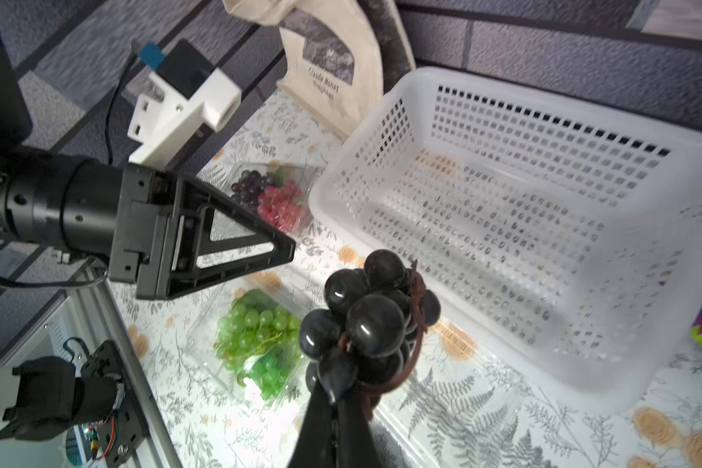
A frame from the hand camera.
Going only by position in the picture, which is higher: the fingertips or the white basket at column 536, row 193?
The white basket at column 536, row 193.
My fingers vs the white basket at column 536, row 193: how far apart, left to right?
281 mm to the right.
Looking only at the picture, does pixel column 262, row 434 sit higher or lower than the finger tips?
Lower.
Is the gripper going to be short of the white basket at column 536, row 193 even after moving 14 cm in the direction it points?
Yes.
